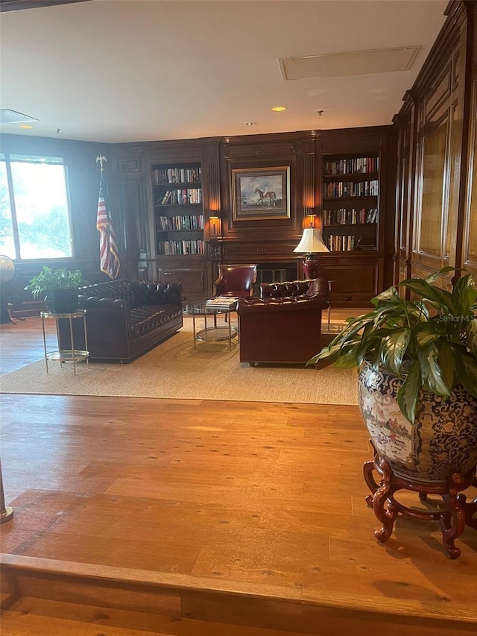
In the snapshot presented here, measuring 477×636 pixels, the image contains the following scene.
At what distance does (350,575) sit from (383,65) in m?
4.42

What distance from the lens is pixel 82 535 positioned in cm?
205

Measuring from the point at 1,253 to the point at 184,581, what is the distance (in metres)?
6.80

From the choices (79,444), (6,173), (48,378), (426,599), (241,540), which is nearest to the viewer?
(426,599)

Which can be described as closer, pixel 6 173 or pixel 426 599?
pixel 426 599

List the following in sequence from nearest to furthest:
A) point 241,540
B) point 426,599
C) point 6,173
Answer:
point 426,599 → point 241,540 → point 6,173

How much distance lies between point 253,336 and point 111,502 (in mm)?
2360

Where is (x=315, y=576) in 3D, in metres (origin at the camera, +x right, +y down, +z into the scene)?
(0.29, 0.98, 1.77)

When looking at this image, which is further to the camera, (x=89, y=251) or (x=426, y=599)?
(x=89, y=251)

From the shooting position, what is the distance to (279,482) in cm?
242

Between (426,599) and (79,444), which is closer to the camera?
(426,599)

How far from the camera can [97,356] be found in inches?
188

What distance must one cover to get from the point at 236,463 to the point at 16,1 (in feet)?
9.40

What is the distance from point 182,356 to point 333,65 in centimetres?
322

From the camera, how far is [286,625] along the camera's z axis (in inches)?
67.0

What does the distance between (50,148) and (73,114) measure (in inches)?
65.6

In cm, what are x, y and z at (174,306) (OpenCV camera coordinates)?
(-82, -15, 600)

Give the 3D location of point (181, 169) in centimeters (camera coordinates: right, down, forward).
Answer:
(-98, -256, 808)

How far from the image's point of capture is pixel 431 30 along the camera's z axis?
12.3ft

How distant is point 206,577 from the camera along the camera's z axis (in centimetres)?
178

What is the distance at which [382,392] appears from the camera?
5.94ft

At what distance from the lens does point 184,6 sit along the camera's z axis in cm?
329

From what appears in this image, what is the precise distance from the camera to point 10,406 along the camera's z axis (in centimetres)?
363
